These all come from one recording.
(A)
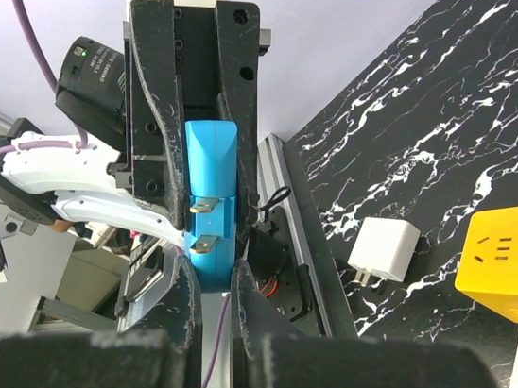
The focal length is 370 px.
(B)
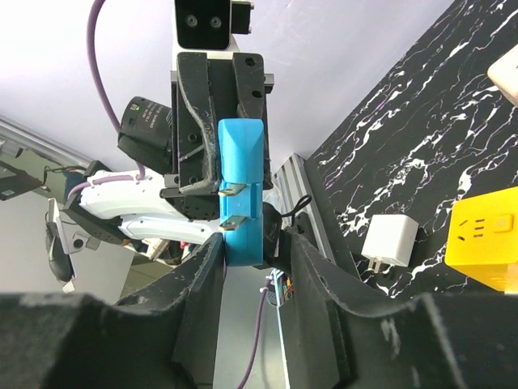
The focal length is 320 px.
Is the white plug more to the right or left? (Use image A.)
right
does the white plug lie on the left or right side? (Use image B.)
right
